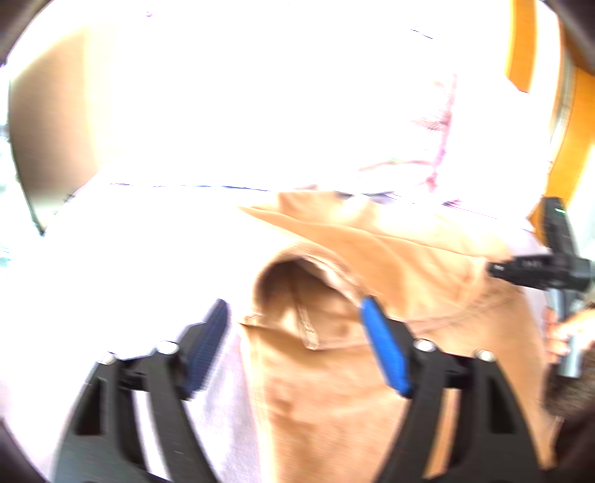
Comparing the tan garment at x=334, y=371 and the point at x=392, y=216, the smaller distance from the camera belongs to the tan garment at x=334, y=371.
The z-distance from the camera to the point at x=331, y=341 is sixteen centimetres.
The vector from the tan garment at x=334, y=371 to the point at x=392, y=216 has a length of twenty-five centimetres.
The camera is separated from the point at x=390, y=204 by thirty-five centimetres.
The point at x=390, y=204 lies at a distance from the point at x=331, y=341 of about twenty-six centimetres.
